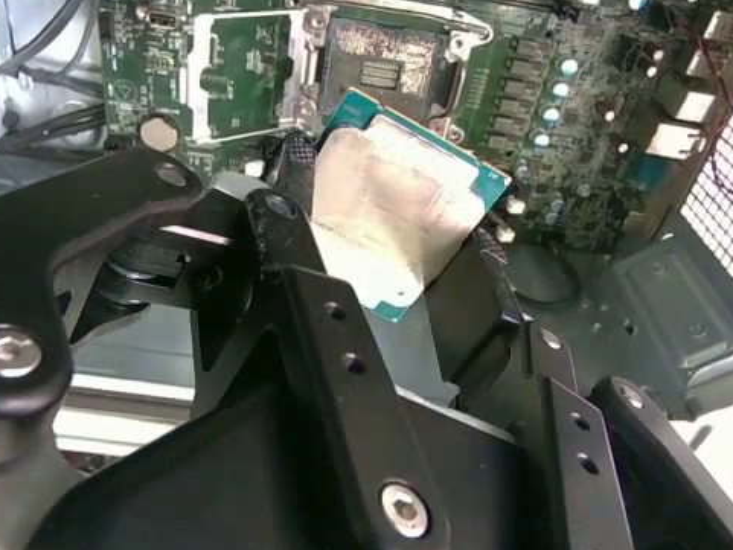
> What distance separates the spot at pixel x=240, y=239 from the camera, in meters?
0.107 meters
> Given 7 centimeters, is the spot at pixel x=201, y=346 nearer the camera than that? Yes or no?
no
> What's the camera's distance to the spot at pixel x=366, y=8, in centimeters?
28.4 centimeters
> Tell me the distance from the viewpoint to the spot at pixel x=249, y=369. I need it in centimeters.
9.1 centimeters
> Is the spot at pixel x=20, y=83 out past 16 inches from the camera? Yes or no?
no
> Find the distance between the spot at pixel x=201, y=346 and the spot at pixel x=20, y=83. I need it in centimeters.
29.2 centimeters
